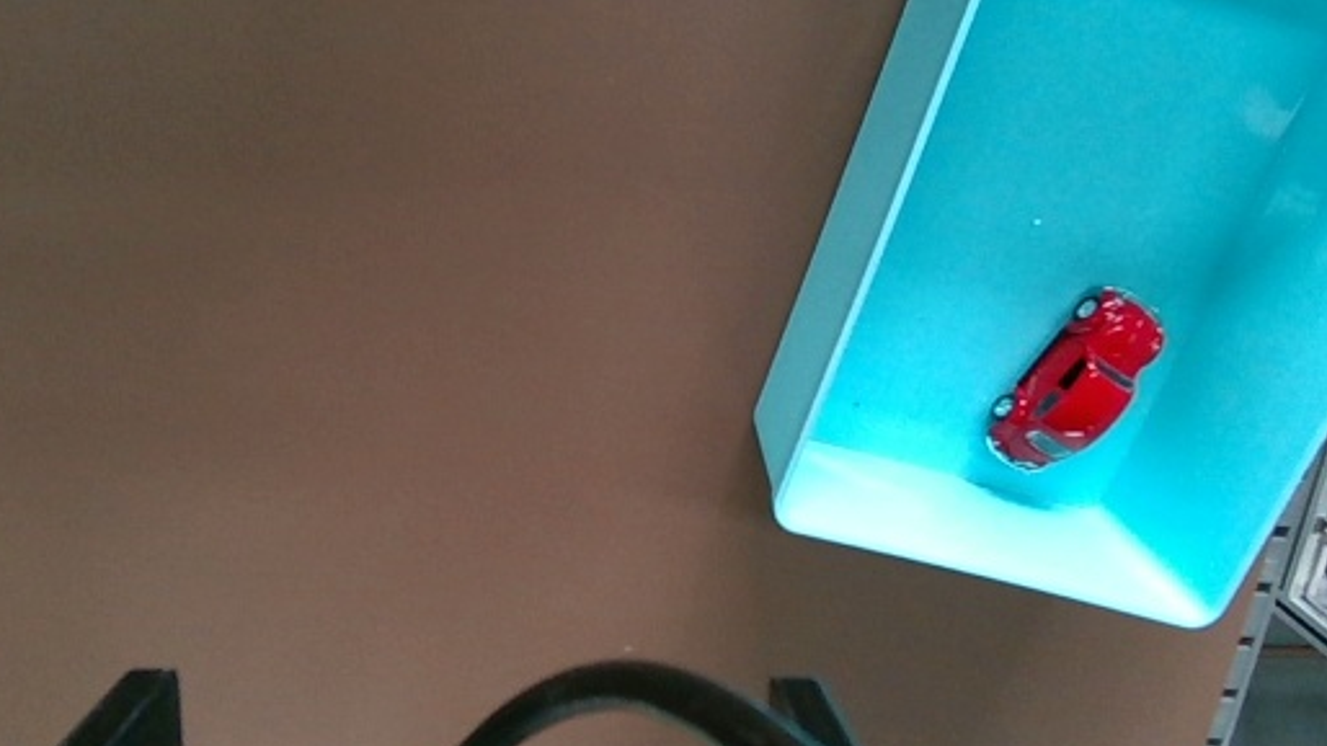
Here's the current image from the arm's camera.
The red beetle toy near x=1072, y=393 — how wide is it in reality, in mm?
51 millimeters
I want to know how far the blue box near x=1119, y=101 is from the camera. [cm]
50.8 centimeters
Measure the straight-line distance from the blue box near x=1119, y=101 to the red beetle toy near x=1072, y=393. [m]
0.153 meters
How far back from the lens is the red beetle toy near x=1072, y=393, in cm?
53.1 centimeters
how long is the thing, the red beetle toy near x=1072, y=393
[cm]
10.8 centimeters
